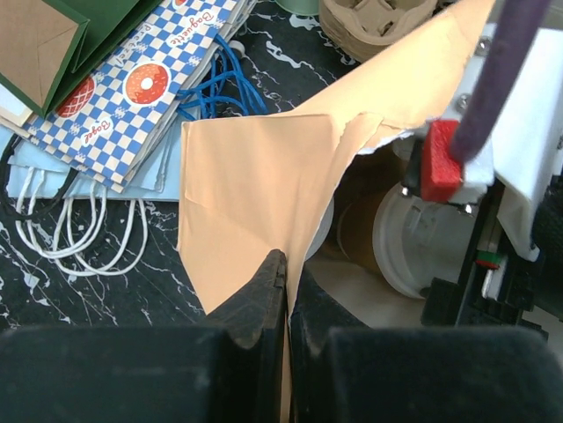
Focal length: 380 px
Say the depth of the brown paper bag at (x=265, y=177). In inches, please. Format: JSON
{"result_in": 5.9}
I'd like to know the distance between the blue-checked bag at (x=137, y=84) and the brown paper bag at (x=265, y=177). In inches, please. Format: JSON
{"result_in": 11.5}
Check whether the distance from the camera to the point at (x=451, y=48) exceeds 3in. Format: JSON
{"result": true}
How far away from the viewer does the blue-checked bag at (x=137, y=84) sit in inches? Format: JSON
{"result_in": 15.1}
